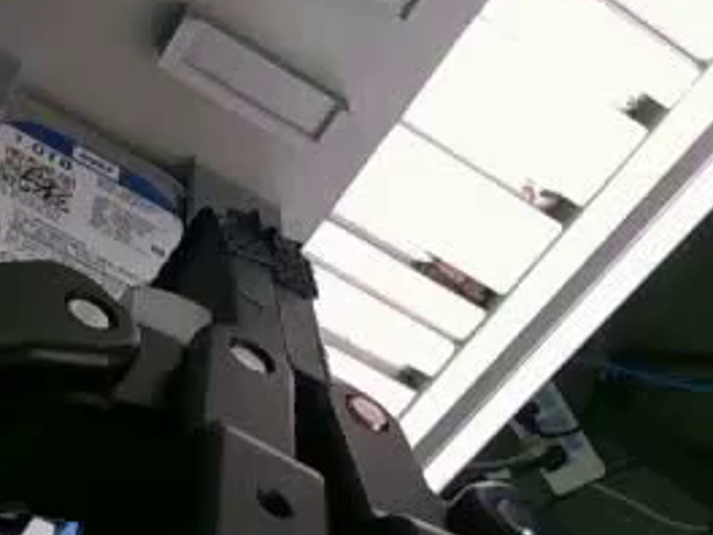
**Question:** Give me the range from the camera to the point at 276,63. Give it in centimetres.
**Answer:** 32.2cm

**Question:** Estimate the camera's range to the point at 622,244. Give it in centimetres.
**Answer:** 38.5cm

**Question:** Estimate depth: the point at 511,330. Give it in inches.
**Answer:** 15.6in

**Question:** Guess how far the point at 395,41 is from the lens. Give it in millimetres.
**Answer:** 330mm

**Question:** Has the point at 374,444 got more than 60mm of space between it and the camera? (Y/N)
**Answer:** Y

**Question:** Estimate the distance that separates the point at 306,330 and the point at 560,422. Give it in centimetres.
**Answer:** 130.1cm

